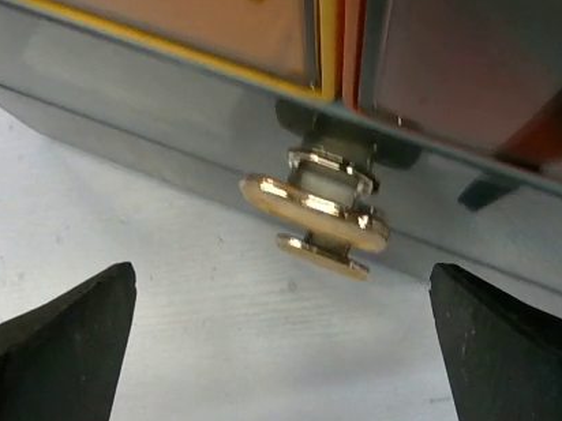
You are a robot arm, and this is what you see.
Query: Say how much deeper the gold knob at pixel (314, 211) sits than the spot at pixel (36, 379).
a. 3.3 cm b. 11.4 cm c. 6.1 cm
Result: a.
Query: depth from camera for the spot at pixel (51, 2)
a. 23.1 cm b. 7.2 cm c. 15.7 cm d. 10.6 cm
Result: d.
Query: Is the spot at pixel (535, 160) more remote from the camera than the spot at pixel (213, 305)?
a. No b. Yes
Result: a.
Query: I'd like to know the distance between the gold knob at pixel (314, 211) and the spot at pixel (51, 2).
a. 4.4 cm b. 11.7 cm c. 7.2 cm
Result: c.
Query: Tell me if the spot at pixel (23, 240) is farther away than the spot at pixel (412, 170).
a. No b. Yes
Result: b.
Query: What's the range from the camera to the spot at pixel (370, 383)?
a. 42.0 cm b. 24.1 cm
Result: b.
